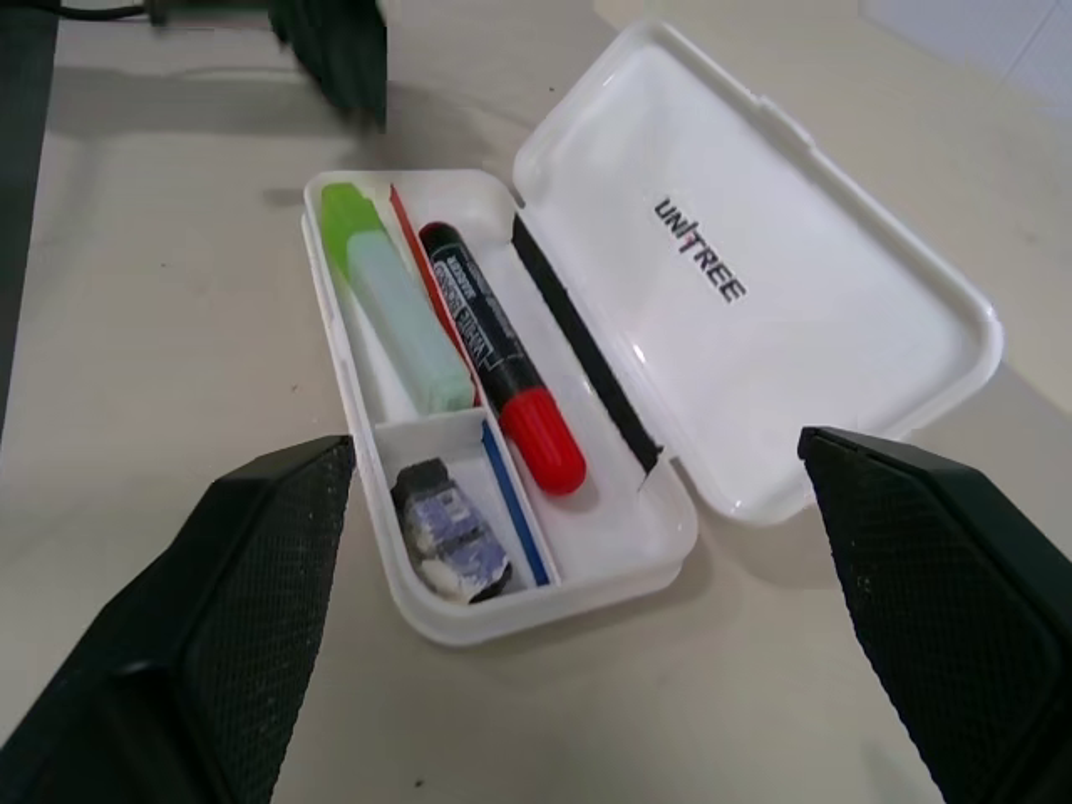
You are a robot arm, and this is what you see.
the pale green marker @ x=359, y=247 width estimate (millimeters): 21
width of the red marker @ x=526, y=409 in scene (millimeters): 16
depth at the pale green marker @ x=359, y=247 (millimeters): 233
the red marker @ x=526, y=409 / the pale green marker @ x=359, y=247 distance (millimeters): 89
